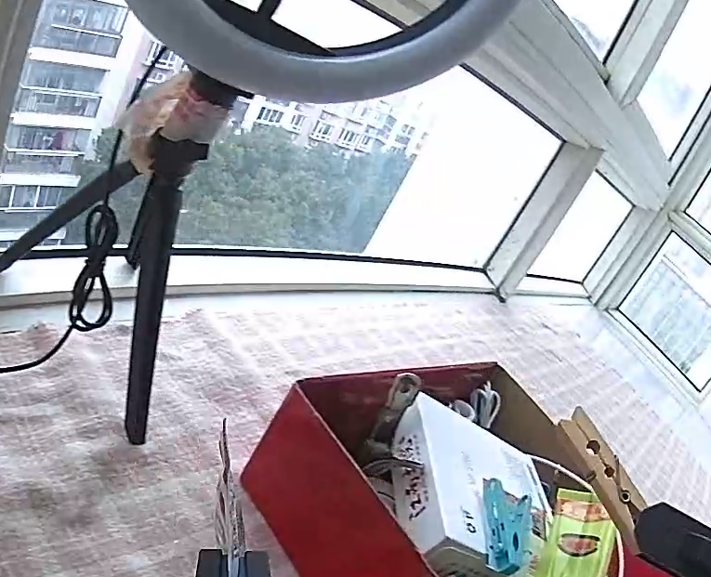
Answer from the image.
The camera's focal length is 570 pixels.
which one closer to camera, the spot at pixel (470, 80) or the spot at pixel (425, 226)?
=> The spot at pixel (470, 80)
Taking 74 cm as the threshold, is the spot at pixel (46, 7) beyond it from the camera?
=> No
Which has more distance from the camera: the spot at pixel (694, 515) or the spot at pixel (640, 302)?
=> The spot at pixel (640, 302)
